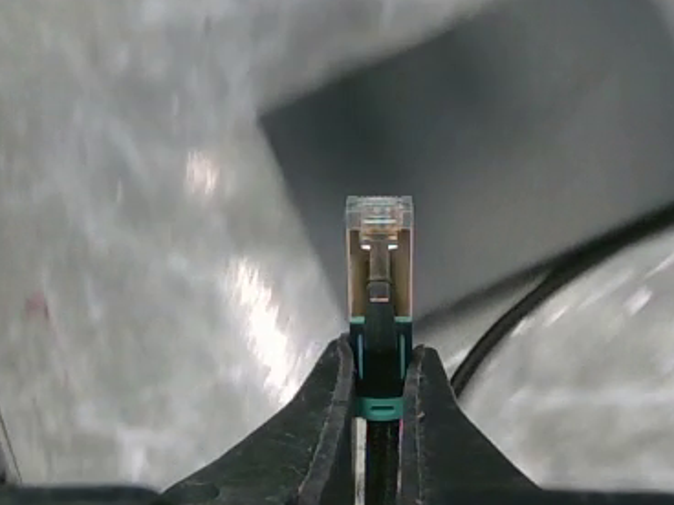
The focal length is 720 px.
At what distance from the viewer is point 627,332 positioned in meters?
0.261

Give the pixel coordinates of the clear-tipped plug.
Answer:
(378, 253)

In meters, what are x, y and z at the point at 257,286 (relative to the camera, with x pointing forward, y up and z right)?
(0.296, -0.014, -0.032)

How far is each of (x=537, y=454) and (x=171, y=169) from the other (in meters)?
0.190

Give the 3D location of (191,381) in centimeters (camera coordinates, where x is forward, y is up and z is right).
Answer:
(29.5, -5.2, -5.8)

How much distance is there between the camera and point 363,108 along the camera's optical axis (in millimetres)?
274

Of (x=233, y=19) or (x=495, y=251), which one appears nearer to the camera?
(x=495, y=251)

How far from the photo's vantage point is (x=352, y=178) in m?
0.269

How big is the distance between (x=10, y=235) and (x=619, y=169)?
0.254 meters

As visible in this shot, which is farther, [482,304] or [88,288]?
[88,288]

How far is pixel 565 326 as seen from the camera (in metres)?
0.267

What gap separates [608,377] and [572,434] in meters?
0.025

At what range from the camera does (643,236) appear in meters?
0.266

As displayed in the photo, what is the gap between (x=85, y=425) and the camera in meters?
0.301

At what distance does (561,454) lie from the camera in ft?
0.846

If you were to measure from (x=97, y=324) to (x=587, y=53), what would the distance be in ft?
0.728

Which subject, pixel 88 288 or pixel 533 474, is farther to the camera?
pixel 88 288

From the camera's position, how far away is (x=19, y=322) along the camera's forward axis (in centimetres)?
31.7
